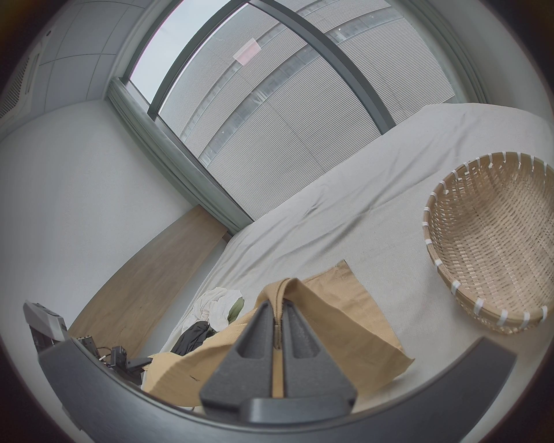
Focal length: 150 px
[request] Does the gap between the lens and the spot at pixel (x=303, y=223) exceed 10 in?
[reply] Yes.
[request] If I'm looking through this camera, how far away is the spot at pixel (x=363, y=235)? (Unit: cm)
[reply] About 32.4 cm.
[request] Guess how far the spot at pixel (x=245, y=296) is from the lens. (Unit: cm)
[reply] About 48.3 cm.
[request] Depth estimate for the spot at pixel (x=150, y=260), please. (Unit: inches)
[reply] About 31.5 in.
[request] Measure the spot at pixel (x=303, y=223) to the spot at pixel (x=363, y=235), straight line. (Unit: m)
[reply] About 0.289 m.
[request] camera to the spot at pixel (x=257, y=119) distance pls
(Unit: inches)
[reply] About 39.6 in.
